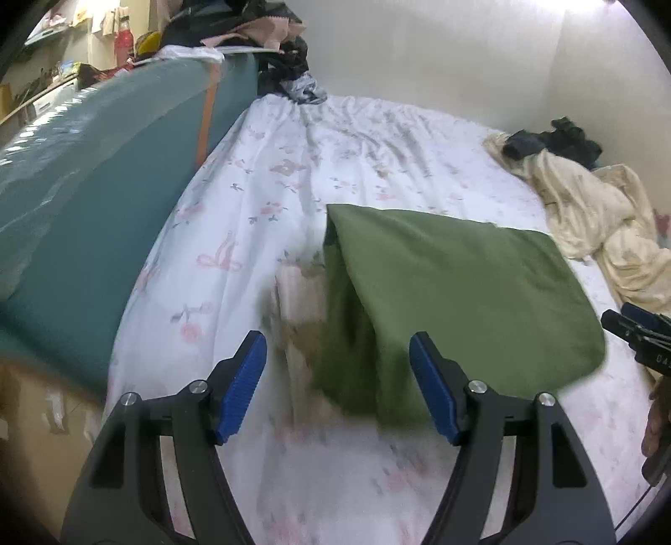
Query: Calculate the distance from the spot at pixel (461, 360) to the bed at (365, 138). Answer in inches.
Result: Best guess: 23.4 in.
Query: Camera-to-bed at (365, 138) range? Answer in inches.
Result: I'd say 23.2 in.
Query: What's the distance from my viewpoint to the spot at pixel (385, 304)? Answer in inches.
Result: That's 6.0 in.
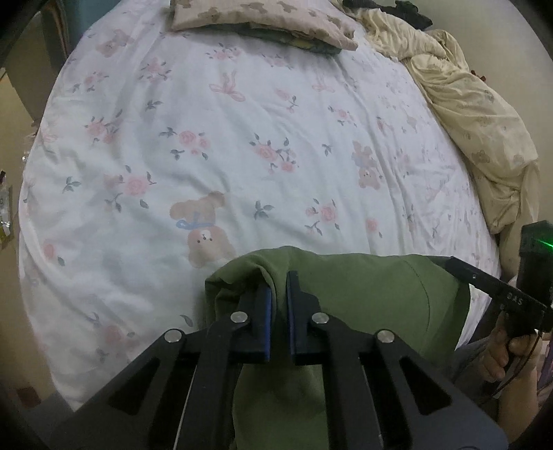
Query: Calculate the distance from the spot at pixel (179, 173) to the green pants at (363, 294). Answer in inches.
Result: Best guess: 7.1 in.
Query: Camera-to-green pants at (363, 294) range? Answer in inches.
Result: I'd say 5.4 in.
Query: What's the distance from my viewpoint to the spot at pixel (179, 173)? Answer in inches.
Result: That's 6.8 in.
